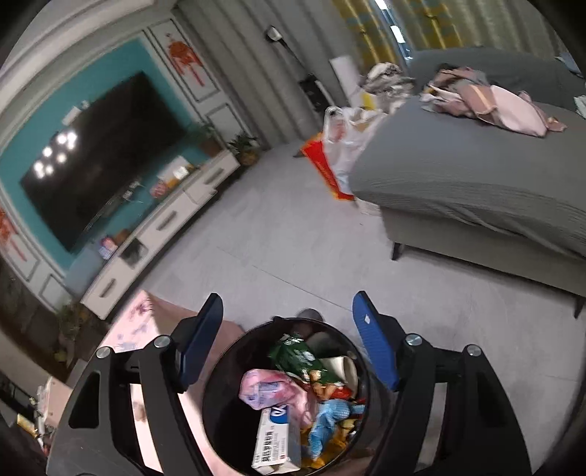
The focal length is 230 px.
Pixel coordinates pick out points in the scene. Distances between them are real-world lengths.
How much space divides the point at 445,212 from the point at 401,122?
376mm

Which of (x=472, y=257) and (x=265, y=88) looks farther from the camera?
(x=265, y=88)

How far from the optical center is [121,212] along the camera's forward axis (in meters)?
1.66

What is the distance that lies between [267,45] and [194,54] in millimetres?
993

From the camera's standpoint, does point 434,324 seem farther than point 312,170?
No

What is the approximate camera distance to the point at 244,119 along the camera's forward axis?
2351 millimetres

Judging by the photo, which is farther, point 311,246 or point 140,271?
point 140,271

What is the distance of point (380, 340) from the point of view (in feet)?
0.27

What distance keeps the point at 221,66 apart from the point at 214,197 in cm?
153.2

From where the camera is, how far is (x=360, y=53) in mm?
1121

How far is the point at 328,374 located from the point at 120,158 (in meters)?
2.26

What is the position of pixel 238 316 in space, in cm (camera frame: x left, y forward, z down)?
(22.4, 90.4, 33.6)

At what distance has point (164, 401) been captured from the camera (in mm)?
49

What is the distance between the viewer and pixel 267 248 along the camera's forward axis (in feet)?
3.77

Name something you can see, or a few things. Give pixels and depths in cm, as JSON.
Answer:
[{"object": "round black plastic bin", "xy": [220, 370], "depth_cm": 27.1}]

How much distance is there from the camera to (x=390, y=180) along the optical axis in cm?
45.5

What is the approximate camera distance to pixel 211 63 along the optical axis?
1888 mm

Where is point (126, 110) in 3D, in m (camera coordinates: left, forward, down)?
(1.557, 1.446, -1.205)
